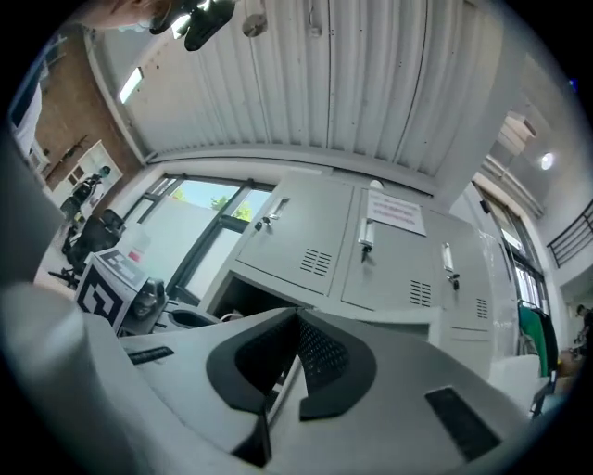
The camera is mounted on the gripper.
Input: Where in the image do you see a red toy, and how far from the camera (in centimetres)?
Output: I can't see the red toy here.
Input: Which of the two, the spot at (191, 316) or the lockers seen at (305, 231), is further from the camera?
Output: The lockers seen at (305, 231), I'd say.
